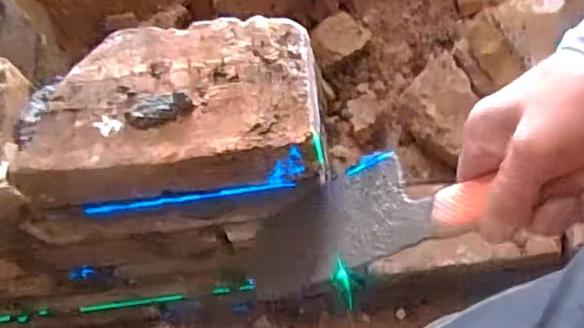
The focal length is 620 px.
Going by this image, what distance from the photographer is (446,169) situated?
2.709 feet

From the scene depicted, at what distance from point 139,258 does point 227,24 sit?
238 millimetres

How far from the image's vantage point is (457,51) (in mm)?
848

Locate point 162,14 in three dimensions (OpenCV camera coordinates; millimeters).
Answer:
(-178, -209, 941)

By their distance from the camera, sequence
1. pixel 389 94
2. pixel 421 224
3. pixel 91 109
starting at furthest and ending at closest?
pixel 389 94 → pixel 91 109 → pixel 421 224

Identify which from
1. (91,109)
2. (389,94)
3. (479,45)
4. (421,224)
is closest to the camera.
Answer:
(421,224)

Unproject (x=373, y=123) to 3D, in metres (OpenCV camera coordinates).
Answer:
(0.117, -0.055, 0.871)

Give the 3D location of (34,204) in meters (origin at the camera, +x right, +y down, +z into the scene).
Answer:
(-0.180, 0.031, 0.462)

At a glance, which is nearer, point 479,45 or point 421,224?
point 421,224

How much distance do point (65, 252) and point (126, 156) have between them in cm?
17.9

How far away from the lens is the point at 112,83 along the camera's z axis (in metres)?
0.448

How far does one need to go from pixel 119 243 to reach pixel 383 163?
24.9 centimetres

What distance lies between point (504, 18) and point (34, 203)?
2.004 feet

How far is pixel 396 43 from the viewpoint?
0.912 metres

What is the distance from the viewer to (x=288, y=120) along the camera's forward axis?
1.351 ft

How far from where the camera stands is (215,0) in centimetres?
94.9

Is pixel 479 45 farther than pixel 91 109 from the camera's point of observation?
Yes

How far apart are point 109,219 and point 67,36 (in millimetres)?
508

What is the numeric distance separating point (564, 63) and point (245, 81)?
0.209m

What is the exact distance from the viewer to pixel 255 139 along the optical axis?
408 millimetres

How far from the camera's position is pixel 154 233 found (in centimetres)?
52.3

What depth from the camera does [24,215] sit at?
477mm
